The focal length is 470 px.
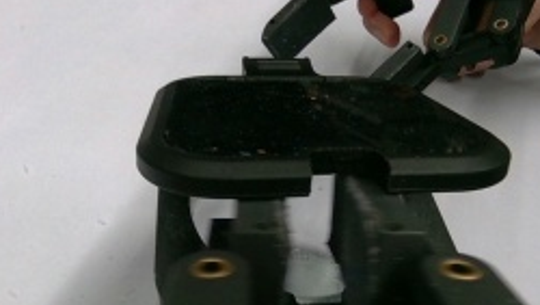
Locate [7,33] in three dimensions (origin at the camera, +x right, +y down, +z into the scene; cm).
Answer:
(-17.3, -7.8, 30.9)

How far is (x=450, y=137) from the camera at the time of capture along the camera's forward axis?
0.106 meters

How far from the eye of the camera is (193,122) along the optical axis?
109 mm

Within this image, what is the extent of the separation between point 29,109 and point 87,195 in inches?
2.96

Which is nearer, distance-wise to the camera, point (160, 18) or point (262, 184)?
point (262, 184)

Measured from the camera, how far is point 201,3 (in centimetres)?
35.2

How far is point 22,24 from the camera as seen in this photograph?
12.45 inches

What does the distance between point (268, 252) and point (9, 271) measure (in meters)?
0.160

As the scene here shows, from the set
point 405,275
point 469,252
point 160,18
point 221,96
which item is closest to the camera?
point 405,275

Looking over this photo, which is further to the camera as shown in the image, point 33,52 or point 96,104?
point 33,52

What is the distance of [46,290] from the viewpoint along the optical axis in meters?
0.187

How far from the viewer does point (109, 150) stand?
0.243 meters

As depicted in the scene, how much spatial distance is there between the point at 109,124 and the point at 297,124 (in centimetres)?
17.3

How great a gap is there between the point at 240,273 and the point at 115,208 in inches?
6.48

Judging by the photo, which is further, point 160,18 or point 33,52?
point 160,18

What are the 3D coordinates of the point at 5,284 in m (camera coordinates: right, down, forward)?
(-0.108, 0.054, 0.188)

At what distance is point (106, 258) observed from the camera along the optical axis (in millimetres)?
199

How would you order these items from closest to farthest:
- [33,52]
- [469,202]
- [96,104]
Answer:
[469,202], [96,104], [33,52]

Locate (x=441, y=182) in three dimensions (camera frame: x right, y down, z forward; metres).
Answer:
(0.034, 0.006, 0.094)

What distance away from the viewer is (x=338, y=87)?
152 mm

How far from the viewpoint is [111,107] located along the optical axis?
0.266 metres

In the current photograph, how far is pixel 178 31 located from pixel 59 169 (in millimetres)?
137

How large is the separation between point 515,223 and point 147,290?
0.175 metres
